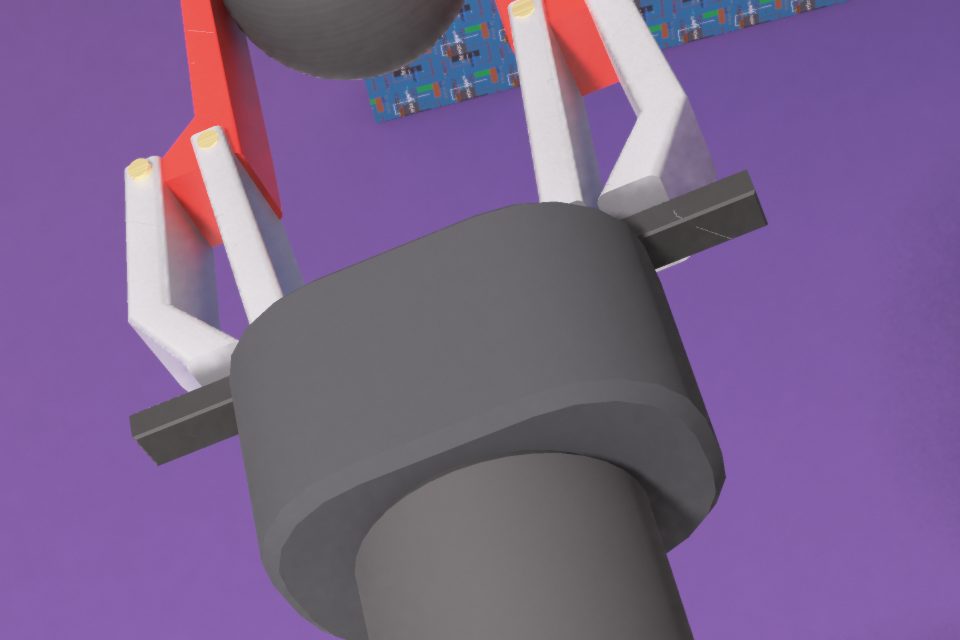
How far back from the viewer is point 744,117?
6.509 feet

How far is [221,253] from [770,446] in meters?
0.563

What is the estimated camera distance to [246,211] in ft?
1.306

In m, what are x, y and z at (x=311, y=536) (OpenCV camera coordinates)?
(-0.028, 0.035, 0.346)

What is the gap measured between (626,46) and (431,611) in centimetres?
12.2

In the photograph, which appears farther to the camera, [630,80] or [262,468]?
[630,80]

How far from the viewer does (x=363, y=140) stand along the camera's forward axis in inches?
80.45

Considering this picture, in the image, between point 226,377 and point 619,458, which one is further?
point 226,377

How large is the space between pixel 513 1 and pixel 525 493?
0.119 meters

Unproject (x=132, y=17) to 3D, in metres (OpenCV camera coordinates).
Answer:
(-0.366, -0.319, 2.222)

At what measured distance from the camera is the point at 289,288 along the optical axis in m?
0.395

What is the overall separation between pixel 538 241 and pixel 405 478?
1.82 inches

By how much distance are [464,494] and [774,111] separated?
1.690 meters

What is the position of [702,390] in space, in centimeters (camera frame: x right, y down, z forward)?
(18.8, 5.9, 177.7)

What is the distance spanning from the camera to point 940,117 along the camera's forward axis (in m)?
1.945

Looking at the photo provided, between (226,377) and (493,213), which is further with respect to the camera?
(226,377)

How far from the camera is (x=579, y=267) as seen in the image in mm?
350

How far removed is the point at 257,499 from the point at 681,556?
134.3cm

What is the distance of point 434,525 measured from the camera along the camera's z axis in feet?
1.086

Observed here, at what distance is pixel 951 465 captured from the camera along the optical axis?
1.688 m

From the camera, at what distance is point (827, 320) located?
180.6 cm
